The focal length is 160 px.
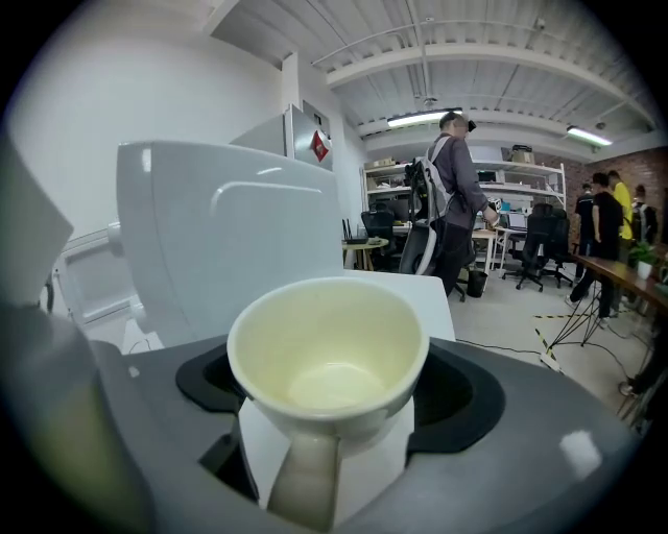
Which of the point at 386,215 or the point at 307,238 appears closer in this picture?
the point at 307,238

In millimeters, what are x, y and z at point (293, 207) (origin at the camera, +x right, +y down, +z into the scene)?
(-52, -70, 193)

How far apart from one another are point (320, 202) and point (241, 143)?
2.795 ft

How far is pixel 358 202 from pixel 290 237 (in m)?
2.73

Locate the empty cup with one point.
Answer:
[328, 359]

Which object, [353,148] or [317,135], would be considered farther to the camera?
[353,148]

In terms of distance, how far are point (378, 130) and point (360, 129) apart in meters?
0.36

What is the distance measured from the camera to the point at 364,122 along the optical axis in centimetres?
247.3

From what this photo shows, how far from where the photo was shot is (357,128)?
261.9cm

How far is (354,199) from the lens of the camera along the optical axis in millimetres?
2509

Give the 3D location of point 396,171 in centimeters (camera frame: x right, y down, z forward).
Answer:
(117.8, -172.1, 266.4)

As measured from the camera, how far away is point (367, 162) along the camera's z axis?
312.3 cm

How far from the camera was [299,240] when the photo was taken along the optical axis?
209 mm

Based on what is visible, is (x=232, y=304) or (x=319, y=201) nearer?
(x=232, y=304)

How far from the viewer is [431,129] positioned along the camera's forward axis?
222.8 cm

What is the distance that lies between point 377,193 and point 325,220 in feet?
10.19

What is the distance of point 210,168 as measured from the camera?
10.2cm

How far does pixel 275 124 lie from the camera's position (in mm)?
583
